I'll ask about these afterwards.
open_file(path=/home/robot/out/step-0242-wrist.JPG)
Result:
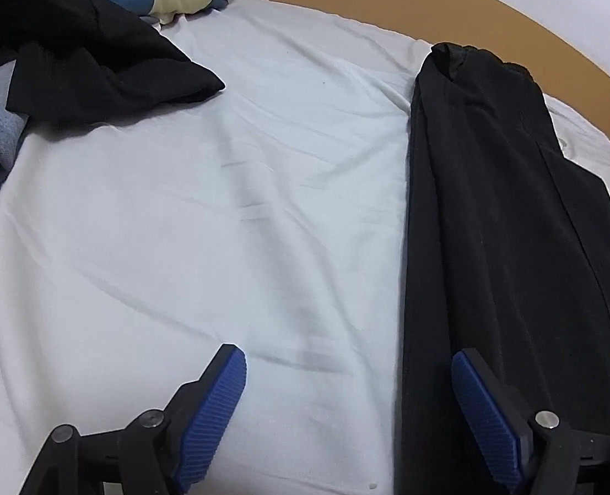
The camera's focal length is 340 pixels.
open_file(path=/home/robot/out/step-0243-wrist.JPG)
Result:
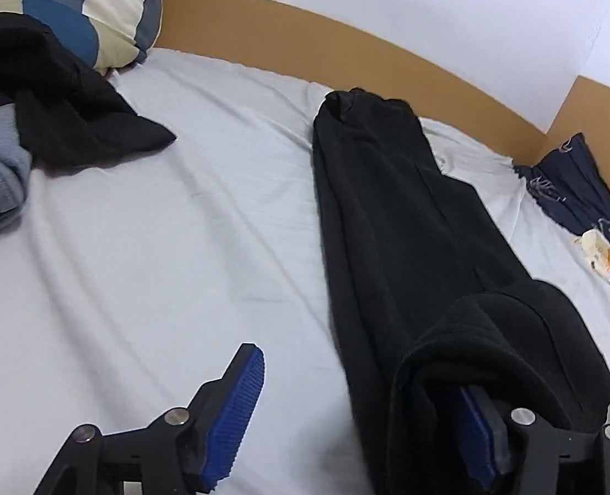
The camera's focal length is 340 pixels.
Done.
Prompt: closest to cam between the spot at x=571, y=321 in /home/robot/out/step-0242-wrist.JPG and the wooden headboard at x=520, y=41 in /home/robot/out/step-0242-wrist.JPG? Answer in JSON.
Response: {"result": "spot at x=571, y=321 in /home/robot/out/step-0242-wrist.JPG"}

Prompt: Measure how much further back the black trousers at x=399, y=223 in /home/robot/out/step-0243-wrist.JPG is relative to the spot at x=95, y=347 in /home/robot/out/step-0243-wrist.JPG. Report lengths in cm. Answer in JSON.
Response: {"result_cm": 18.3}

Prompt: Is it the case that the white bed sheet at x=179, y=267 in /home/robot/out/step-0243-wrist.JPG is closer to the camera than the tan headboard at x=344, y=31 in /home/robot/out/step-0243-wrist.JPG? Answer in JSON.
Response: {"result": true}

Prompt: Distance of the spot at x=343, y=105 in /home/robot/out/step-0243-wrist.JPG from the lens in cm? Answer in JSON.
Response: {"result_cm": 50.3}

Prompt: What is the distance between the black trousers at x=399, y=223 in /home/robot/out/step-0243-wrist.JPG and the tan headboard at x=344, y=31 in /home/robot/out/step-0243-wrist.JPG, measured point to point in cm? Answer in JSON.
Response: {"result_cm": 82.3}

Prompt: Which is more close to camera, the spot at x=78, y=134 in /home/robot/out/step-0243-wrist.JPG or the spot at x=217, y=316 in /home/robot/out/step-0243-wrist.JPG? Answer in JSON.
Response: {"result": "spot at x=217, y=316 in /home/robot/out/step-0243-wrist.JPG"}

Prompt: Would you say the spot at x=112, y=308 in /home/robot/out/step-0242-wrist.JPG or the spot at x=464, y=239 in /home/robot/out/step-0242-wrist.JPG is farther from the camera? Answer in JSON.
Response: {"result": "spot at x=464, y=239 in /home/robot/out/step-0242-wrist.JPG"}

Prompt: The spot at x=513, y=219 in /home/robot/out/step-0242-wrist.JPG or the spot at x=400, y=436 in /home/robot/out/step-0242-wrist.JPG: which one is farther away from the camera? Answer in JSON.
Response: {"result": "spot at x=513, y=219 in /home/robot/out/step-0242-wrist.JPG"}

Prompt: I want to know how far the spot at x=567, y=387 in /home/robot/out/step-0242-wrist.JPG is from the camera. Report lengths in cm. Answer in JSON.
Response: {"result_cm": 12.0}

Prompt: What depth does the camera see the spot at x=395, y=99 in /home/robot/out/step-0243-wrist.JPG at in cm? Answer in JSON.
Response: {"result_cm": 61.0}

